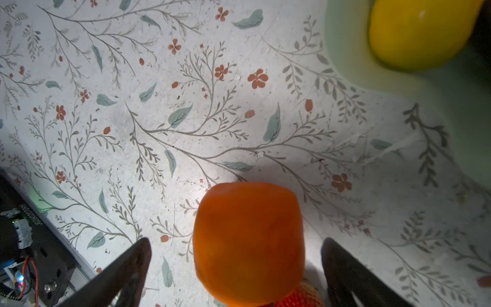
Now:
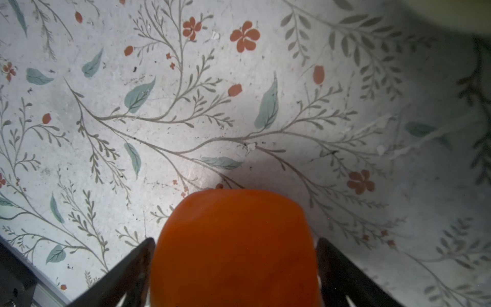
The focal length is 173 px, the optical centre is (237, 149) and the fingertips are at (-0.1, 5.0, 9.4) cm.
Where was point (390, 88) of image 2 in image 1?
[358, 116]
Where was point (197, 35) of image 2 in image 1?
[224, 76]
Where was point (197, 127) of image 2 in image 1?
[221, 139]
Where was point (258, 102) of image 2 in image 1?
[266, 122]
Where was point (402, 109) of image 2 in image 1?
[367, 130]
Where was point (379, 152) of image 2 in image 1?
[353, 160]
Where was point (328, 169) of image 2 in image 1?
[317, 172]
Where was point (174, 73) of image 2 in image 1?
[207, 101]
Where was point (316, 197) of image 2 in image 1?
[309, 194]
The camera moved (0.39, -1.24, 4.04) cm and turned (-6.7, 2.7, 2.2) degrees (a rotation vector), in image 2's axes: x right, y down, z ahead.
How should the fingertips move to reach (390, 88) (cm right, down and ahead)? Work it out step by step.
Same point in image 1: (358, 116)
Lens distortion: small
Corrected for the turn = (358, 116) rotated by (6.7, -2.7, -2.2) degrees = (348, 91)
Disparity in x = 348 - 390 = -42 px
Pixels from centre = 348 - 237 = 111 px
Depth = (focal length * move right - pixels from centre * move ahead) / disparity = (173 * 0.39 - 111 * 4.04) / (-42) = (67.47 - 448.44) / (-42) = -380.97 / (-42) = 9.1 cm
Right of the camera: about 8.1 cm
Down from the camera: about -3.0 cm
Offset = (right, down, depth) - fingertips = (8.1, -3.0, 9.1) - (-0.1, 5.0, 9.4) = (8.2, -8.0, -0.3) cm
If I closed now, would that point be between the fingertips? no
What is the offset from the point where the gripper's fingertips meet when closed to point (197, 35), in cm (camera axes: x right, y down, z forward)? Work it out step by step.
Same point in image 1: (224, 76)
Lens distortion: small
Corrected for the turn = (224, 76) rotated by (6.7, -2.7, -2.2) degrees = (211, 51)
Disparity in y = 51 - 35 = 16 px
Pixels from centre = 51 - 149 = -98 px
Depth = (focal length * move down - pixels from centre * move ahead) / disparity = (173 * (-1.24) - (-98) * 4.04) / 16 = (-214.52 - (-395.92)) / 16 = 181.4 / 16 = 11.3 cm
Right of the camera: about -2.6 cm
Down from the camera: about -7.0 cm
Offset = (right, down, depth) - fingertips = (-2.6, -7.0, 11.3) - (-0.1, 5.0, 9.4) = (-2.5, -12.0, 1.9) cm
If I closed now, would that point be between the fingertips? no
